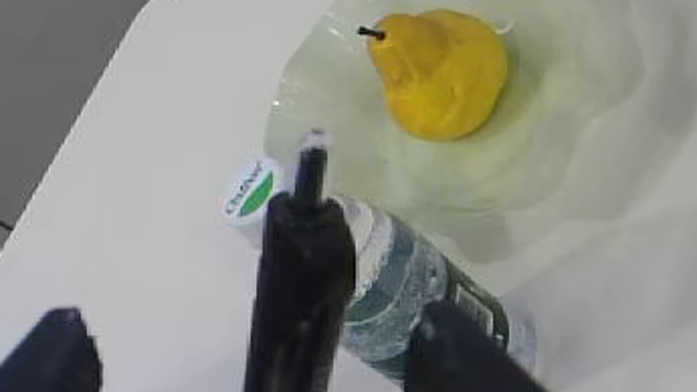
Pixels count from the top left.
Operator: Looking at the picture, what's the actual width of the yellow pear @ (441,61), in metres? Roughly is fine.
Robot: 0.07
